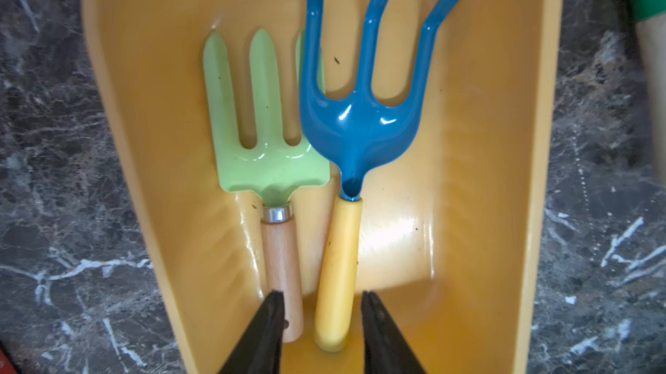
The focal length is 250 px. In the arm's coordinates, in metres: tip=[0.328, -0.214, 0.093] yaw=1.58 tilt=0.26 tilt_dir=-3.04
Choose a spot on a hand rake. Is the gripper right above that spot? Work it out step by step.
Hand rake: pixel (359, 127)
Spot straight below the gripper: (324, 215)
Offset right in the image ≈ 0.021 m
Offset up in the image ≈ 0.059 m
Image right, in the arm's axes = (cos(yaw), sin(yaw)) = (cos(1.58), sin(1.58)) = (-0.009, 1.000)
Image up, in the arm's axes = (-sin(yaw), cos(yaw)) = (-1.000, -0.009)
Move = offset right · image right + offset up · image up = 0.021 · (-0.009, 1.000) + 0.059 · (-1.000, -0.009) = (-0.059, 0.020) m
New position = tip + move = (0.328, -0.214) + (-0.059, 0.020) = (0.269, -0.194) m
Distance to move = √((-0.059)² + 0.020²) = 0.062 m
Lined up (within 0.02 m)? 0.062 ≥ 0.02, so no
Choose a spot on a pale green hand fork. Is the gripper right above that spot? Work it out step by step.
Pale green hand fork: pixel (269, 165)
Spot straight below the gripper: (324, 215)
Offset right in the image ≈ -0.035 m
Offset up in the image ≈ 0.035 m
Image right, in the arm's axes = (cos(yaw), sin(yaw)) = (cos(1.58), sin(1.58)) = (-0.009, 1.000)
Image up, in the arm's axes = (-sin(yaw), cos(yaw)) = (-1.000, -0.009)
Move = offset right · image right + offset up · image up = -0.035 · (-0.009, 1.000) + 0.035 · (-1.000, -0.009) = (-0.035, -0.035) m
New position = tip + move = (0.328, -0.214) + (-0.035, -0.035) = (0.293, -0.249) m
Distance to move = √((-0.035)² + (-0.035)²) = 0.049 m
Lined up (within 0.02 m)? 0.049 ≥ 0.02, so no
